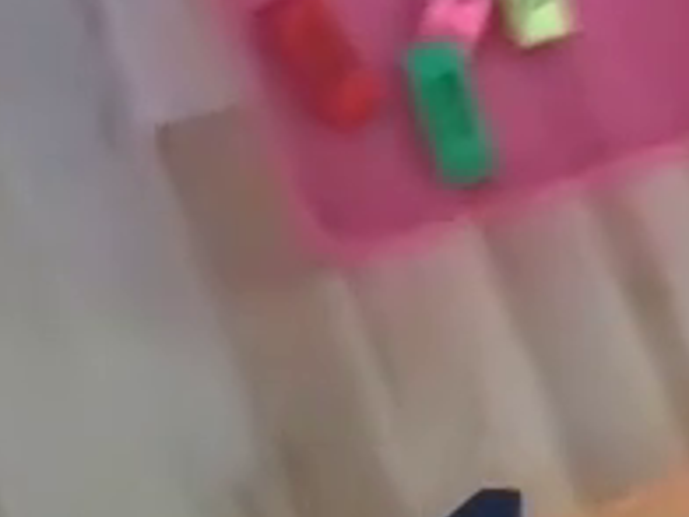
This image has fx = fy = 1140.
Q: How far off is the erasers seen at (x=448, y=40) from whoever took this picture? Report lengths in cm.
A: 40.5 cm
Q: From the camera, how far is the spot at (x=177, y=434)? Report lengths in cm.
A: 37.1 cm
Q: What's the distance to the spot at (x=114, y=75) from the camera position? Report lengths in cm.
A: 39.7 cm
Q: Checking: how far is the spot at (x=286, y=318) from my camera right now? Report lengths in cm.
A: 38.4 cm
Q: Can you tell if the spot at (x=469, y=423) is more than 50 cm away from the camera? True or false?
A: False
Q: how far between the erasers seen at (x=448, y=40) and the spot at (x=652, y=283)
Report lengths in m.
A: 0.112 m
